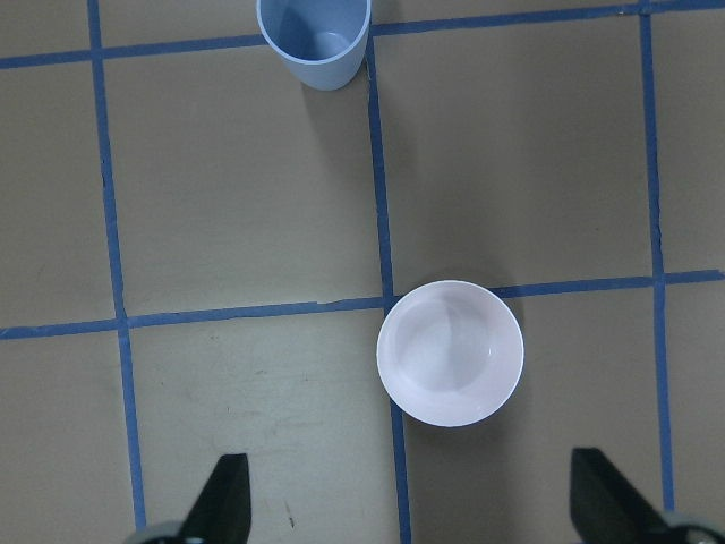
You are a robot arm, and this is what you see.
[request] Report the depth value at pixel [13, 275]. Roughly is fine. Spell it out.
[reply] nineteen inches
[request] From this vantage point, how far off is the pale pink bowl at [450, 353]? Roughly is fine. Spell it out.
[reply] nineteen inches
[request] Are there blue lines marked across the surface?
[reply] Yes, blue lines cross the surface in a grid.
[request] Straight-line distance, the pale pink bowl at [450, 353] to pixel [13, 275]? Roughly is fine. Spell it out.
[reply] sixteen inches
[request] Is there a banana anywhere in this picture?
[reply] No, there is no banana in the picture.
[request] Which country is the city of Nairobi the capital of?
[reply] Nairobi is the capital of Kenya.
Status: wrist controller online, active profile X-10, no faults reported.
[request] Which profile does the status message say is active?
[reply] The active profile is X-10.
[request] How far away does pixel [449, 306] sit from the point where this was shot? Roughly is fine. Spell it out.
[reply] nineteen inches
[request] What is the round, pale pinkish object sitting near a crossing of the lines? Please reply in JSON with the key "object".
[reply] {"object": "bowl"}
